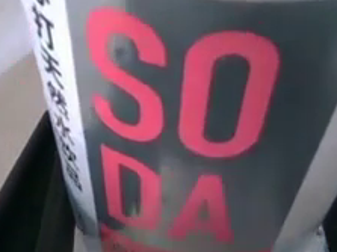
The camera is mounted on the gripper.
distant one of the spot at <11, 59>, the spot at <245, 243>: The spot at <11, 59>.
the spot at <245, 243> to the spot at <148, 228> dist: 1.7 centimeters.
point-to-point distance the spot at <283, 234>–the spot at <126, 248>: 2.8 centimeters.
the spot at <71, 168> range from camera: 8.5 centimeters.
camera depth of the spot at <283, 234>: 8.6 centimeters.
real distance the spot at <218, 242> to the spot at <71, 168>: 2.8 centimeters.
